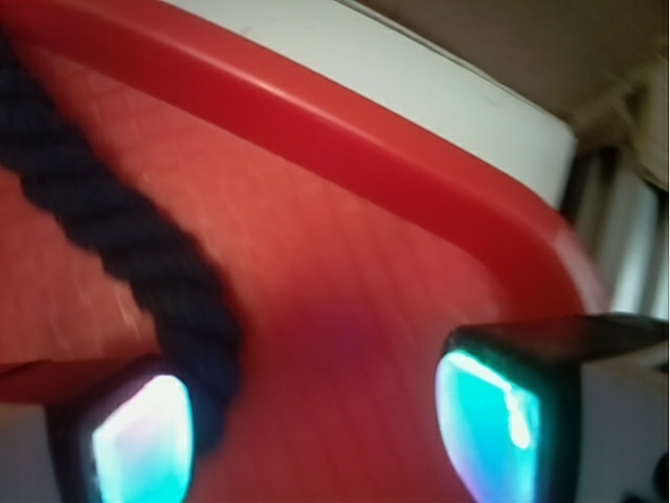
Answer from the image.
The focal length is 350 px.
How far is the surface at [308, 187] from where the picture was taken? Answer in a sentence.

The camera sees the surface at [308, 187] at a depth of 9.7cm.

What's the depth to the surface at [332, 21]? Answer in a sentence.

The range from the camera to the surface at [332, 21] is 10.7cm.

Depth of the surface at [422, 180] from the viewer? Answer in a sentence.

In this image, the depth of the surface at [422, 180] is roughly 9.0cm.

Estimate how far the surface at [238, 307] lies from the surface at [518, 220] in the physical scene. Answer in a sentence.

The segment joining the surface at [518, 220] and the surface at [238, 307] has a length of 7.8cm.

need distance the surface at [332, 21] to the surface at [172, 75]
Answer in a sentence.

The surface at [172, 75] lies at a distance from the surface at [332, 21] of about 5.5cm.

Estimate how far the surface at [308, 187] lies from the surface at [269, 413] in the physical scene. Answer in a sentence.

The actual distance between the surface at [269, 413] and the surface at [308, 187] is close to 6.2cm.

Depth of the surface at [238, 307] from the viewer? Answer in a sentence.

The distance between the lens and the surface at [238, 307] is 9.1cm.

